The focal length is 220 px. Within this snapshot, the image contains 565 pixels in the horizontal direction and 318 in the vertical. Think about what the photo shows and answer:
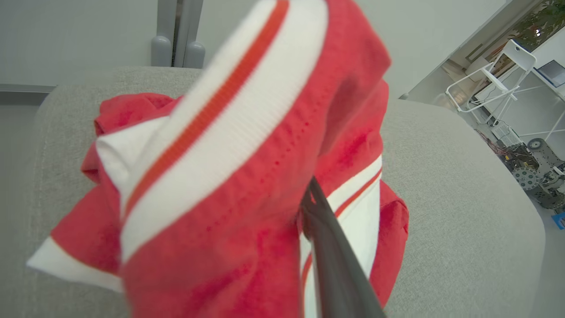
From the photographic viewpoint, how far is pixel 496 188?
18.17 inches

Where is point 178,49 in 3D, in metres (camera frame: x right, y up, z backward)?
(-0.235, 0.247, -0.481)

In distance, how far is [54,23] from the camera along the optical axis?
357 millimetres

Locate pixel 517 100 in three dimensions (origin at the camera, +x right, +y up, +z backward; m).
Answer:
(2.405, 0.596, -2.079)

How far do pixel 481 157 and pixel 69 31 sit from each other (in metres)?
0.943

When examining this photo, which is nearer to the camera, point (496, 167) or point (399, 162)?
point (399, 162)

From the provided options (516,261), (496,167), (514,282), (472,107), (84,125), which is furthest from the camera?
(472,107)

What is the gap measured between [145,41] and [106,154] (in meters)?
0.481

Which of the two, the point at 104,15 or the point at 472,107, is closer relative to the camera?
the point at 104,15

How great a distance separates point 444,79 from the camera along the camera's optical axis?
2639 millimetres

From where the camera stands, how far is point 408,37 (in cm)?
70.3

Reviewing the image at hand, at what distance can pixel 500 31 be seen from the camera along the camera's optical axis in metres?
2.796

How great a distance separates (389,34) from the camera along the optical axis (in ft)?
2.182

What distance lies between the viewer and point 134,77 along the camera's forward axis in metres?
0.232

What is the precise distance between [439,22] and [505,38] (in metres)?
3.555

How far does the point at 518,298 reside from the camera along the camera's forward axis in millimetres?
293

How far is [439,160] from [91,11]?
689mm

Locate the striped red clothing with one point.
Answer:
(247, 176)
